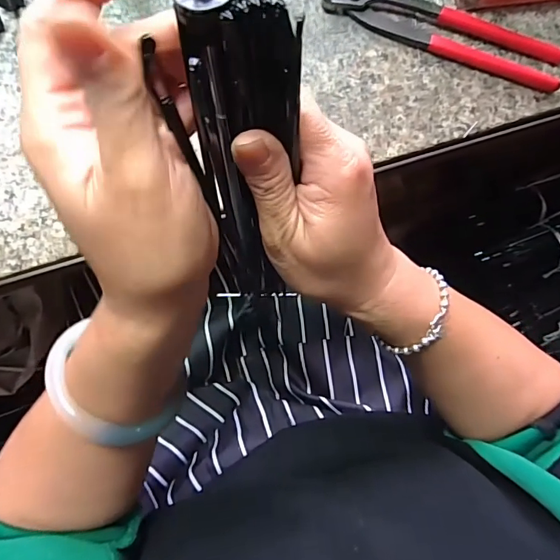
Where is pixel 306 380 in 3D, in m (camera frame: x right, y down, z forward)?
(0.027, 0.096, 0.460)

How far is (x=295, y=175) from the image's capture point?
0.626ft

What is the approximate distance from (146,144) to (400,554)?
8.49 inches

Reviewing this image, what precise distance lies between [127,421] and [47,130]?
13.4cm

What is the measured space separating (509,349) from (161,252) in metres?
0.230

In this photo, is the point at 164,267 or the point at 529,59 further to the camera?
the point at 529,59

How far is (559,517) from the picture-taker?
23.9 centimetres

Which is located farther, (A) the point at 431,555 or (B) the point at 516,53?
(B) the point at 516,53

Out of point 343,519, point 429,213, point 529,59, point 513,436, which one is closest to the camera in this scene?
point 343,519

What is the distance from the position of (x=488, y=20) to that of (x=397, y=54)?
0.273ft

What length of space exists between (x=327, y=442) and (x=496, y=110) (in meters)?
0.284

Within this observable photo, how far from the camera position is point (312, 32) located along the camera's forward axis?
0.339 metres

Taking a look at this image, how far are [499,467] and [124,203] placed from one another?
0.852ft

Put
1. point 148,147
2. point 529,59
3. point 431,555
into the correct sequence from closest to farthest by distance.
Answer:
point 148,147
point 431,555
point 529,59

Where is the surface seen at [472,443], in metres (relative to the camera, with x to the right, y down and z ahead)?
(0.123, 0.101, 0.300)

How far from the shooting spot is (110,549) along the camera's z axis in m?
0.259

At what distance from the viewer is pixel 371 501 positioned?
25.8 cm

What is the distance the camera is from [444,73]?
341 millimetres

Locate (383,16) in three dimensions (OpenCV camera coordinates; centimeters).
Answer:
(8.4, -21.3, 33.8)

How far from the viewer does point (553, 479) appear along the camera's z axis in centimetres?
25.1

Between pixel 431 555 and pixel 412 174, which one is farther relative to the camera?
pixel 412 174

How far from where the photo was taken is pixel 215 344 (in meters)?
0.438

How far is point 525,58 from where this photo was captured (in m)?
0.342
